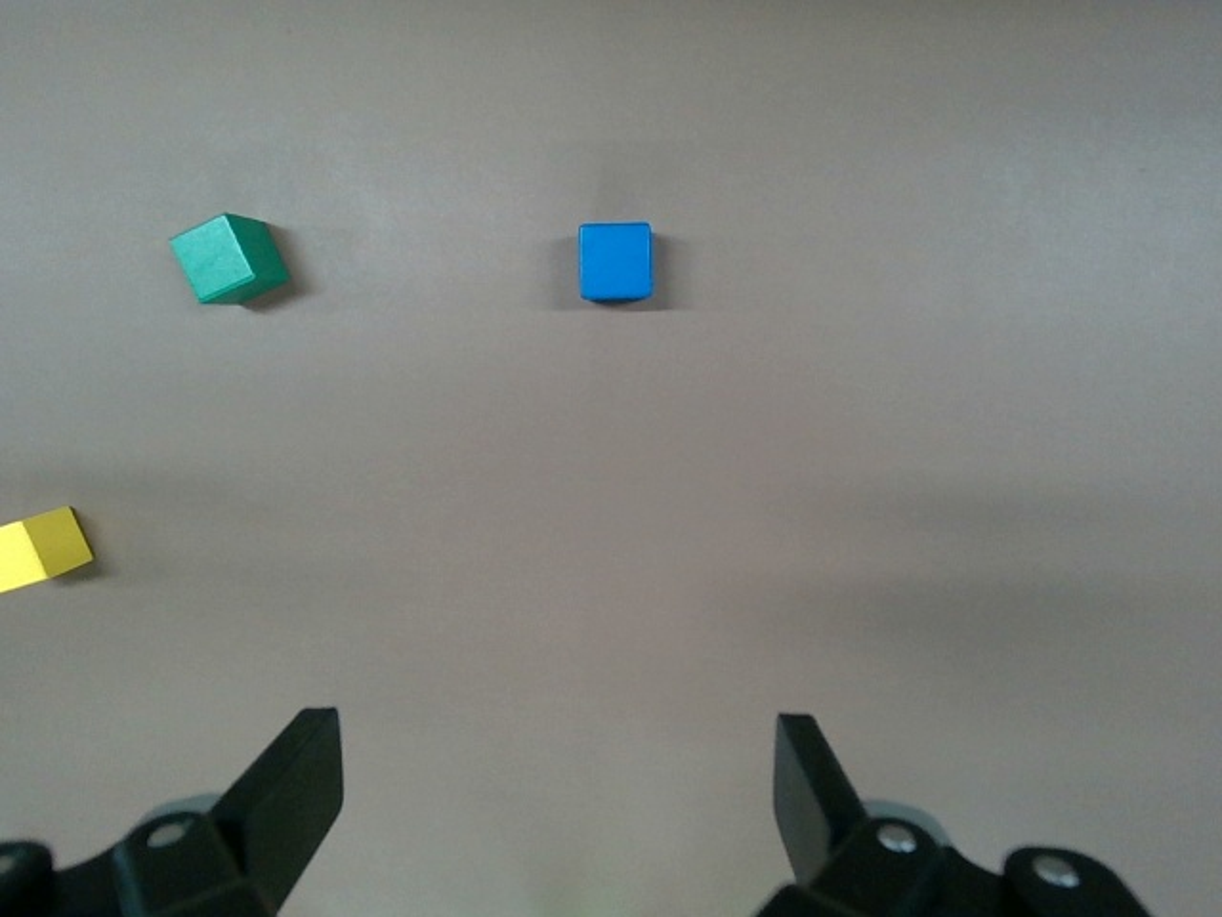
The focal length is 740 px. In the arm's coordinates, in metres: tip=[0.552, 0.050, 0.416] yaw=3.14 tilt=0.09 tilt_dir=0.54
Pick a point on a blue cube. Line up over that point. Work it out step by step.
Blue cube: at (613, 249)
Going straight down, the gripper lands at: (638, 450)
Error right in the picture ≈ -0.013 m
Error up in the picture ≈ 0.146 m
Picture right, in the arm's axes = (cos(yaw), sin(yaw)) = (cos(3.14), sin(3.14)) = (-1.000, 0.002)
Picture up, in the arm's axes = (-sin(yaw), cos(yaw)) = (-0.002, -1.000)
Move = error right * picture right + error up * picture up = -0.013 * (-1.000, 0.002) + 0.146 * (-0.002, -1.000) = (0.013, -0.146) m
Goal = tip + move = (0.552, 0.050) + (0.013, -0.146) = (0.565, -0.096) m
Distance to move = sqrt(0.013^2 + (-0.146)^2) = 0.147 m
Lined up to begin with (within 0.02 m)? 0.147 >= 0.02, so no
